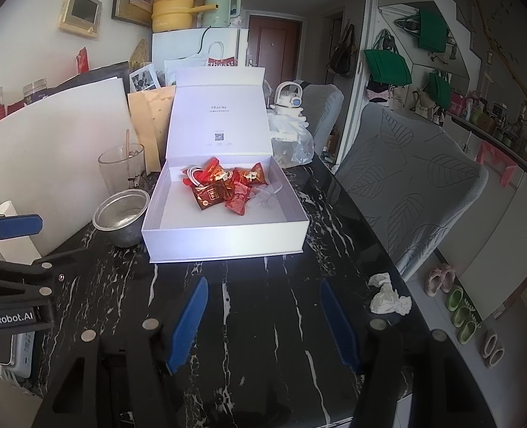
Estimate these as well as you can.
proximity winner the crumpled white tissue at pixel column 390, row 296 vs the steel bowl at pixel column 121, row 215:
The crumpled white tissue
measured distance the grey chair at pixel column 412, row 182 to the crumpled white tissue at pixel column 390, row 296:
328 millimeters
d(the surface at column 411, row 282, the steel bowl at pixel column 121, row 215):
1585 millimeters
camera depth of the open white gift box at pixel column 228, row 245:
291 millimeters
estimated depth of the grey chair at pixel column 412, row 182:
447 millimeters
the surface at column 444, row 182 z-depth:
361 millimeters
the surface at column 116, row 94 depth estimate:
350 millimeters
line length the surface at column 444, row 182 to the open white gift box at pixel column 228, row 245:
450 millimeters
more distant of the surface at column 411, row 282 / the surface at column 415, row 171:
The surface at column 411, row 282
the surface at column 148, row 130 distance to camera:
425 millimeters
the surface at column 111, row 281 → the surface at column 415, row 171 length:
635 millimeters
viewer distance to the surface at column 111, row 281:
248 millimeters
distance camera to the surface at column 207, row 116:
462 millimeters
